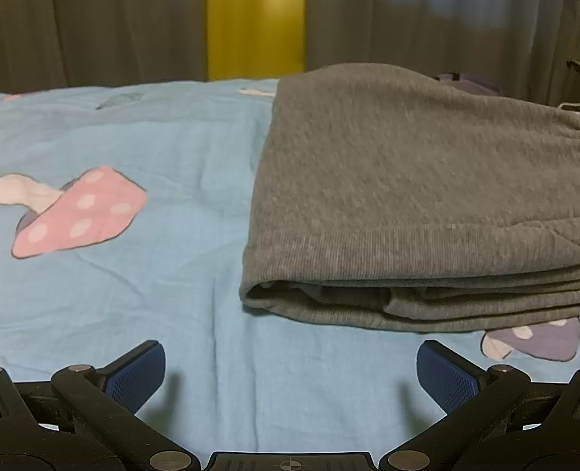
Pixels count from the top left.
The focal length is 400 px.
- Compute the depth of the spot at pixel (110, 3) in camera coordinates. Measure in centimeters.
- 94.7cm or so.
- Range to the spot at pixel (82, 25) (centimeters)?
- Roughly 96.2cm.
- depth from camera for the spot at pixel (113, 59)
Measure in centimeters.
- The camera is 104.8cm from the spot at pixel (113, 59).
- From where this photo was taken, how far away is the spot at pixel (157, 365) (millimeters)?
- About 127mm from the camera.
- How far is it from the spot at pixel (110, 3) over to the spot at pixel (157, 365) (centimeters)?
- It comes to 118.3cm.
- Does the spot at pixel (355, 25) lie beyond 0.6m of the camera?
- yes
